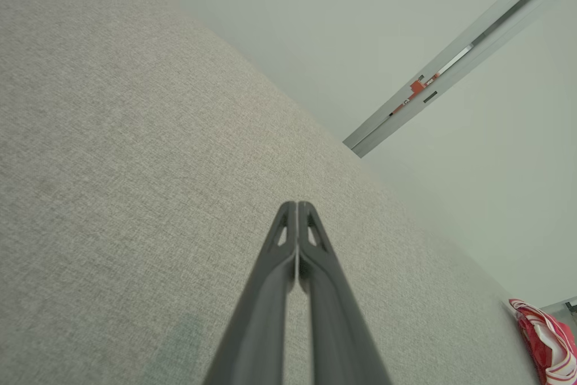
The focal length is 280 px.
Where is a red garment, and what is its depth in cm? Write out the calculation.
Position in the image: (564, 378)
Edge pixels: (534, 361), (575, 346)
Apparent span = sqrt((575 - 534)^2 + (361 - 346)^2) = 44 px
Physical span: about 6.2 cm
Distance = focal length * physical span / apparent span = 280 * 6.2 / 44 = 39.5 cm
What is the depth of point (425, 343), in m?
0.263
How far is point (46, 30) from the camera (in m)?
0.197
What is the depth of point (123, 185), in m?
0.167
